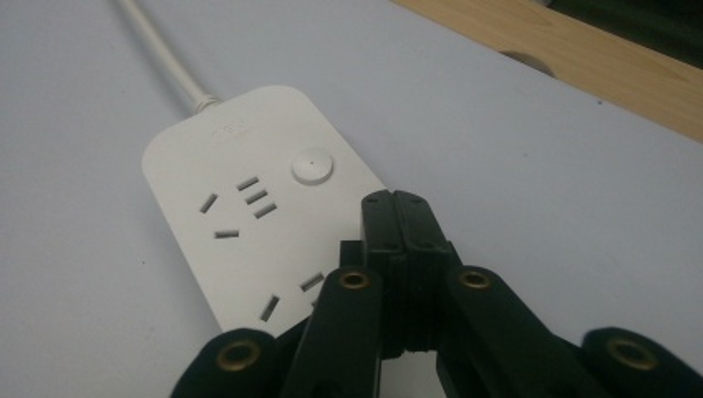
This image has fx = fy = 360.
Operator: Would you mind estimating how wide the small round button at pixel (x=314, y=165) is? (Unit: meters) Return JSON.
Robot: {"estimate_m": 0.014}
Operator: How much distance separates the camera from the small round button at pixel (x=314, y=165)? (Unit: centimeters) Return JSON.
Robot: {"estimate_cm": 12.5}
